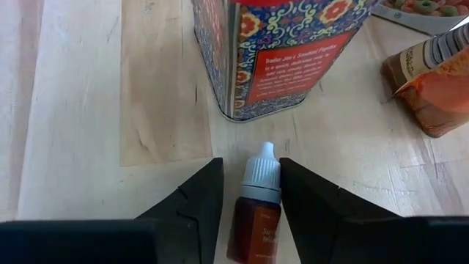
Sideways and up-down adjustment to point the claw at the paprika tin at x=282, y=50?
0.4 centimetres right and 5.3 centimetres up should do it.
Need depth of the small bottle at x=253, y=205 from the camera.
8.6 centimetres.
